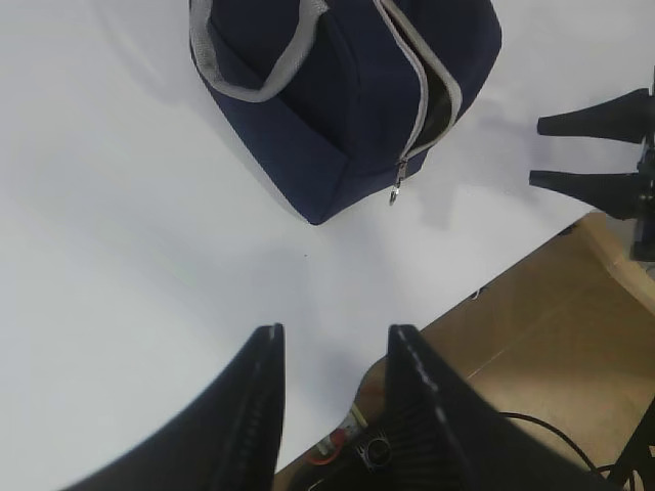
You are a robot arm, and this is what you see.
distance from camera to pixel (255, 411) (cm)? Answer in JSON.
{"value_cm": 8.0}
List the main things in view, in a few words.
Navy zippered bag, white tabletop, black gripper fingers, cables
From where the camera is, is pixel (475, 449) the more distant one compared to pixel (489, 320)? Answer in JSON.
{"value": false}
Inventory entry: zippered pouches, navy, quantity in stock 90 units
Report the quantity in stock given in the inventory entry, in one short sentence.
There are 90 units in stock.
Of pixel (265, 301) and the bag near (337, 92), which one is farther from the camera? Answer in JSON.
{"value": "pixel (265, 301)"}
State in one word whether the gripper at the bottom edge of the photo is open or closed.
Open
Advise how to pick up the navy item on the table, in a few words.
Grasp it by the grey strap.
